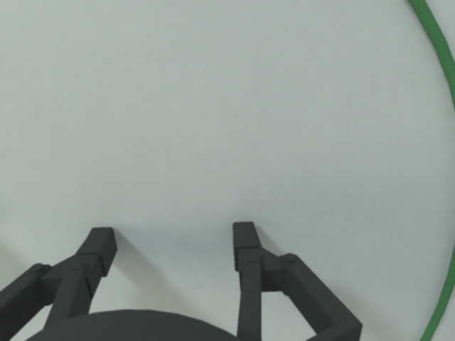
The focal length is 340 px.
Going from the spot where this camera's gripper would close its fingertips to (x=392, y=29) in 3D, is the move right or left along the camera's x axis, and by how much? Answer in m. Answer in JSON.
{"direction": "right", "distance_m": 0.088}

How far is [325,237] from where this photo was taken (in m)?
0.169

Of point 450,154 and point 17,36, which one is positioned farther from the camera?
point 450,154

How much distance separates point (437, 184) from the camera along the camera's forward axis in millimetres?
160

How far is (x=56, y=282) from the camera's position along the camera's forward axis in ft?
0.431

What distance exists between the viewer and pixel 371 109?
0.142 metres

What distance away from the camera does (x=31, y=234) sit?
15.9cm

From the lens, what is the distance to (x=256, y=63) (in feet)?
0.433

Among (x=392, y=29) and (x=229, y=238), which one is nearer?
(x=392, y=29)

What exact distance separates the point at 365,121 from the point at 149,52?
9.3cm

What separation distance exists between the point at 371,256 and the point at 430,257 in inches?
1.26

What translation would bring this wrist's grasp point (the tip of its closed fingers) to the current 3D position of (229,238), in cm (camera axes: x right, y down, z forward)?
(2.7, 0.2, 0.4)

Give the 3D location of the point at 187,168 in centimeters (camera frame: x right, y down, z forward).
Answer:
(-1.8, -0.1, 14.9)

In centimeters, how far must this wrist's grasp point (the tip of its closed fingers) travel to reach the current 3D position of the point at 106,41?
8.9

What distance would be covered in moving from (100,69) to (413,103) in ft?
0.420

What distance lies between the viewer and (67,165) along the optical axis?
0.145 metres

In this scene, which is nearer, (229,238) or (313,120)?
(313,120)

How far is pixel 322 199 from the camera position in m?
0.160

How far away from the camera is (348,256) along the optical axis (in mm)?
175

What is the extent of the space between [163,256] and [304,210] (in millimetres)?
73

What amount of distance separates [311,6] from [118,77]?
0.077 meters

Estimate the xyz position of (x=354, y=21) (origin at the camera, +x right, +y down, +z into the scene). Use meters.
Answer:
(0.048, -0.056, 0.128)

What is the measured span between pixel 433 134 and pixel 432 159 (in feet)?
0.041

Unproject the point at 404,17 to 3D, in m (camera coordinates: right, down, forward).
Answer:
(0.067, -0.058, 0.128)
